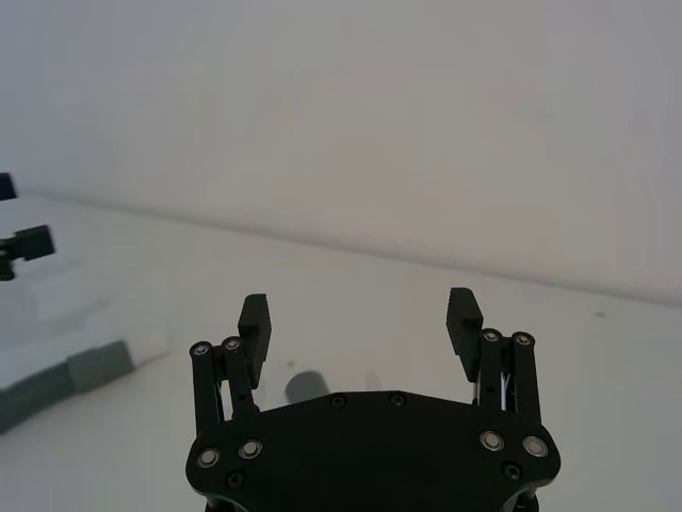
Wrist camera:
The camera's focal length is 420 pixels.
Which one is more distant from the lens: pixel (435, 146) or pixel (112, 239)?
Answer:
pixel (112, 239)
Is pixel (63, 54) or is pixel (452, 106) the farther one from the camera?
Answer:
pixel (63, 54)
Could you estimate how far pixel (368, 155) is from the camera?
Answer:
40.8 centimetres
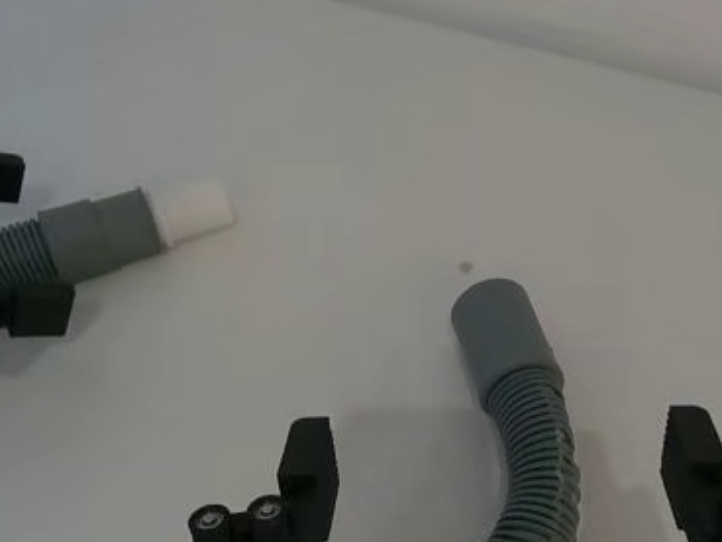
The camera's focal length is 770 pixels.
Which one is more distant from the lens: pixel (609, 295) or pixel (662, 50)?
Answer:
pixel (662, 50)
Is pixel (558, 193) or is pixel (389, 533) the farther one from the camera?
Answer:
pixel (558, 193)
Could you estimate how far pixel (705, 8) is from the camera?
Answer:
35.0 centimetres
